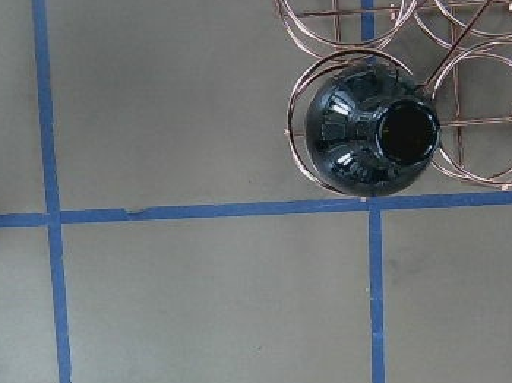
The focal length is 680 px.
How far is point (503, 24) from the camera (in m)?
0.513
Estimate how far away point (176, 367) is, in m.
0.529
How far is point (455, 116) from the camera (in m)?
0.515
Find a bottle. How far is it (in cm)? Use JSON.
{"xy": [370, 124], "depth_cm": 27.1}
